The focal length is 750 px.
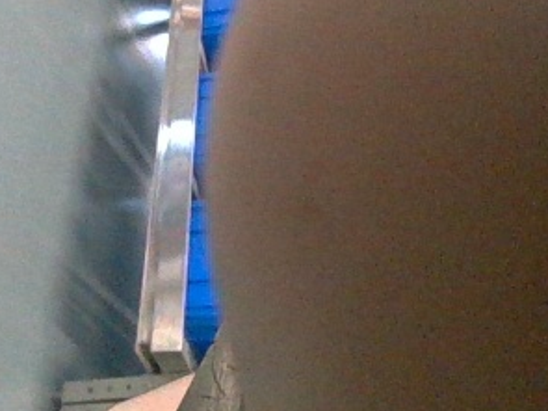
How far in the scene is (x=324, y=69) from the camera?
0.049 m

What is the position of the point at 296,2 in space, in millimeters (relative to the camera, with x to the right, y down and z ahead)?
(2, -14, 50)

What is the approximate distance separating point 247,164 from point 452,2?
1.7cm

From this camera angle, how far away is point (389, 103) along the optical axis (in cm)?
4.7

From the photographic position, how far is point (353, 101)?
4.8cm

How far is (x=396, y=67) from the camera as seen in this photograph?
0.047m

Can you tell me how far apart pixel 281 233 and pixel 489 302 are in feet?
0.046

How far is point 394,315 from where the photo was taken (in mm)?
49

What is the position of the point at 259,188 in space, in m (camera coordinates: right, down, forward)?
(-0.001, -0.001, 0.052)

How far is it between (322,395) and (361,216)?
0.046ft

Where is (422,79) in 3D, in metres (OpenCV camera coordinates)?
(0.009, -0.008, 0.046)

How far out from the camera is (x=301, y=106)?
0.163 ft

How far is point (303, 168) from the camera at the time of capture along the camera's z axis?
50 mm

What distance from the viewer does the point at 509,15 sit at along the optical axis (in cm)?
4.4

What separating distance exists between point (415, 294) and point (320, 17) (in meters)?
0.019

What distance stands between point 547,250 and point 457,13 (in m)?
0.015

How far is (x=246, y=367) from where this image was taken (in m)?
0.062
